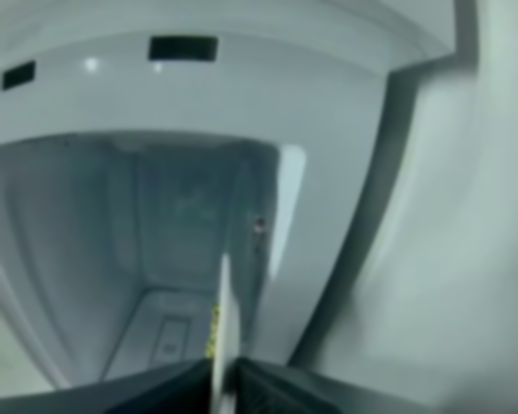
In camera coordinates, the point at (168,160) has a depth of 31.1 cm.
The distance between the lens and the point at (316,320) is 12.7 cm.
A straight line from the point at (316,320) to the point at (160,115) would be 14.8 cm long.
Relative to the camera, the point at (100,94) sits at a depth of 6.8 cm.
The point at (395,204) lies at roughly 9.3 cm from the camera.
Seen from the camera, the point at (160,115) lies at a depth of 7.5 cm.
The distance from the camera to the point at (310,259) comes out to 9.8 cm.
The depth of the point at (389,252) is 9.0 cm.
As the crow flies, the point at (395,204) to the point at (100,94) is 13.5 cm.
